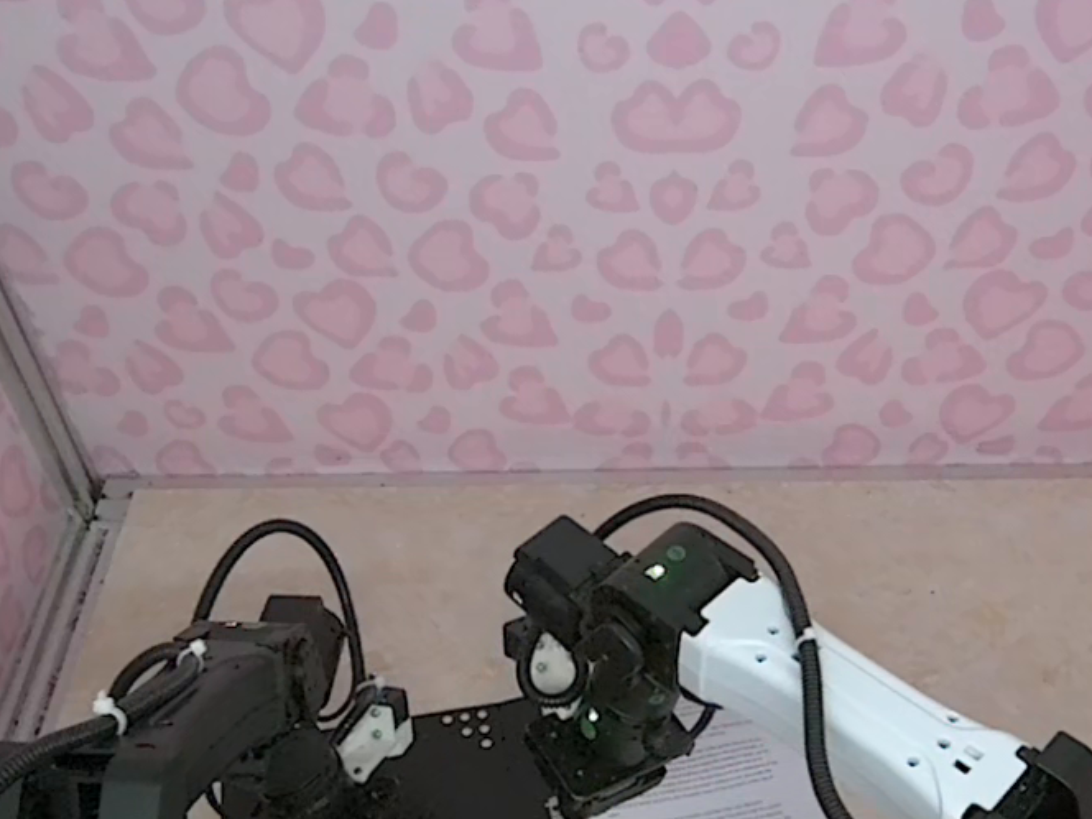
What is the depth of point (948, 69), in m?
0.959
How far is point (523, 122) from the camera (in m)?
0.982
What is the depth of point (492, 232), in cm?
105.6
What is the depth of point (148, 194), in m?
1.017
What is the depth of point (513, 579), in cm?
76.2
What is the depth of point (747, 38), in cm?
93.6
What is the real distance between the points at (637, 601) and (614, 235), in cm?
50.7
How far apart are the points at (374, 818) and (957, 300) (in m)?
0.690
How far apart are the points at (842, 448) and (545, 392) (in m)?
0.309
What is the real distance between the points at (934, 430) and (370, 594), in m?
0.580
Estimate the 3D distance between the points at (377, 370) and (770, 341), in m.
0.369
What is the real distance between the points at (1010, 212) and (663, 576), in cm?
58.4
